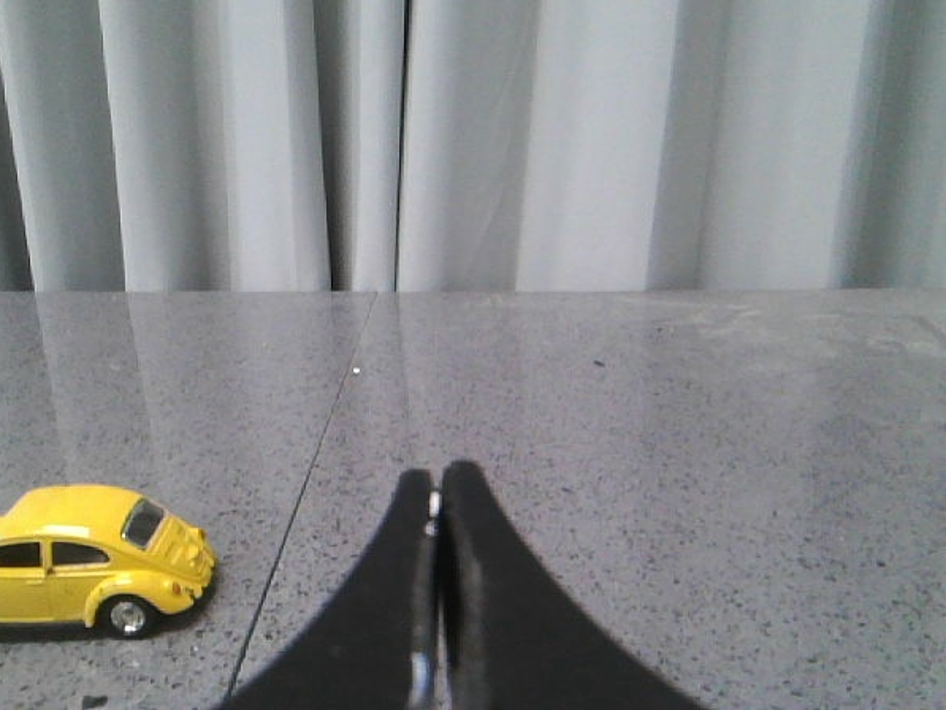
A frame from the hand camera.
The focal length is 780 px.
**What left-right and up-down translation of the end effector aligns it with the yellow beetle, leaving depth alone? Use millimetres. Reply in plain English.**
Roughly 118 mm left and 101 mm down.

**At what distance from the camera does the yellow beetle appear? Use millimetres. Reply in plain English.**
Approximately 268 mm.

